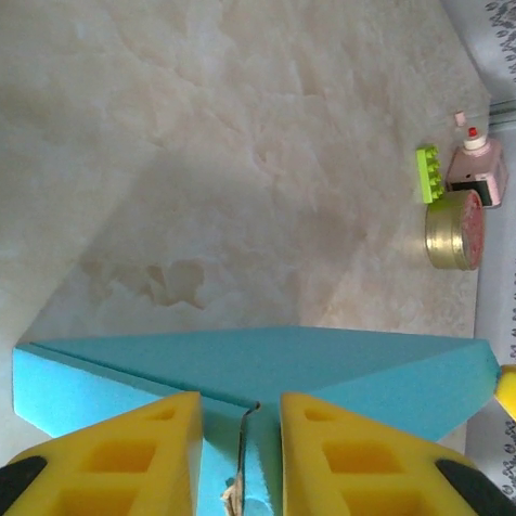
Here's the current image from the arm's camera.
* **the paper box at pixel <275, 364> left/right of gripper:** Right
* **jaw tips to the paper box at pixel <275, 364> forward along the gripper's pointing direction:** 40 mm
